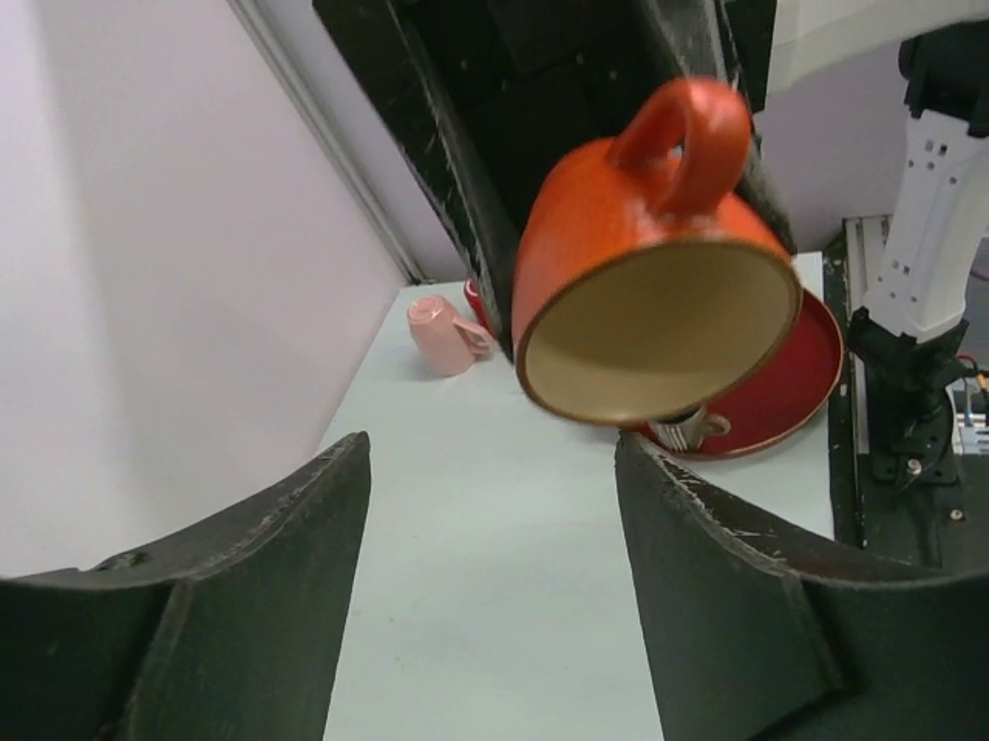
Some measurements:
After a horizontal mirror of the image, is the orange mug seen at (657, 294) found to the right or left of the pink mug seen at (452, 340)? Format: JSON
Answer: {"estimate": "left"}
Which side edge of the image does the orange mug seen at (657, 294) manage to be nearer to than the pink mug seen at (452, 340), right or left? Format: JSON
Answer: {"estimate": "right"}
Suppose scene points in front of the lens get negative z values. Which object's z is the maximum of the two, the pink mug seen at (452, 340) or the orange mug seen at (657, 294)? Format: JSON
Answer: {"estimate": "the orange mug"}
